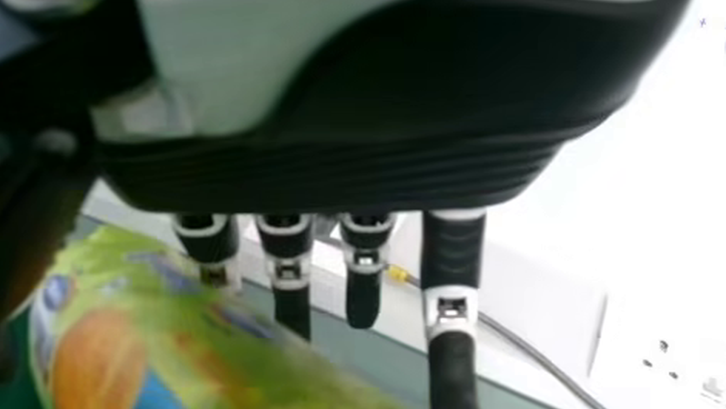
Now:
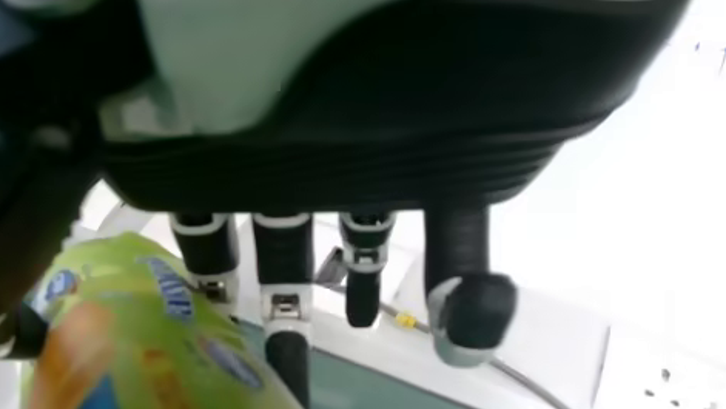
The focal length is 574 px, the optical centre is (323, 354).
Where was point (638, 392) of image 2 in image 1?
[636, 362]
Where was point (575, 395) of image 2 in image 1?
[572, 362]
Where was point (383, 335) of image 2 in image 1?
hidden
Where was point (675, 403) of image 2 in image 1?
[674, 375]
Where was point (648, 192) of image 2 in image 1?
[655, 156]
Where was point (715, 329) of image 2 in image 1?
[718, 303]
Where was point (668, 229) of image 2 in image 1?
[674, 196]
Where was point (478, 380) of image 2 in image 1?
hidden
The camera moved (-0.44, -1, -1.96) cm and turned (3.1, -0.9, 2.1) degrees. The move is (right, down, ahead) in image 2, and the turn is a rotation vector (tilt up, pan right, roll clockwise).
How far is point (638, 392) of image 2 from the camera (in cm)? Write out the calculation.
Same point in image 1: (636, 362)
Lens distortion: too large to triangulate
Estimated depth ≈ 40.2 cm
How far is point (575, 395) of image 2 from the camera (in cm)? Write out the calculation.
Same point in image 1: (572, 362)
Lens distortion: too large to triangulate
Estimated depth ≈ 39.8 cm
